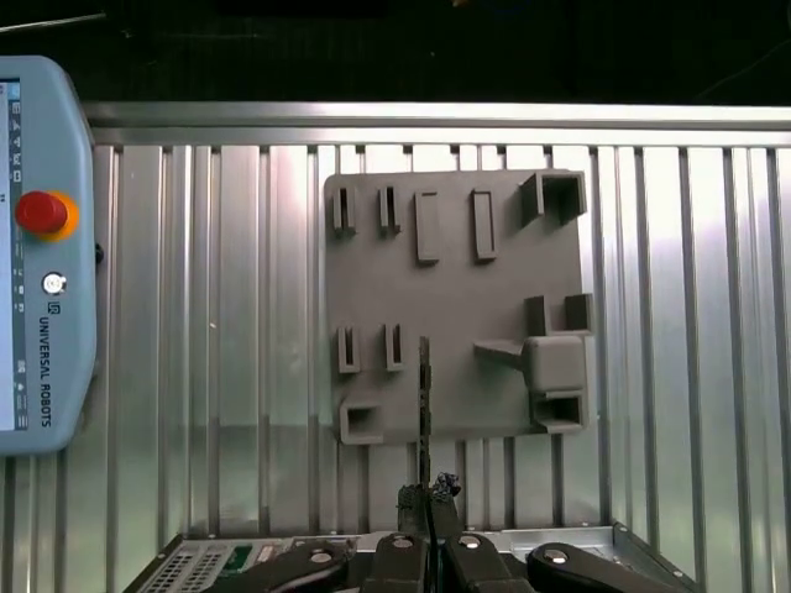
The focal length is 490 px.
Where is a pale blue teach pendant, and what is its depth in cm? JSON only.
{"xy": [38, 309], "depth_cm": 35.1}
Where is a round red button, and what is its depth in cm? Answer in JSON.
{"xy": [41, 211], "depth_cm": 33.4}
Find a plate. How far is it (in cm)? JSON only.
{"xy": [457, 297], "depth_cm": 39.4}
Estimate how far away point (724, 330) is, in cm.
41.0
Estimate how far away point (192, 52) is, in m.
1.17
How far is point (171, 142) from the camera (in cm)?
39.8
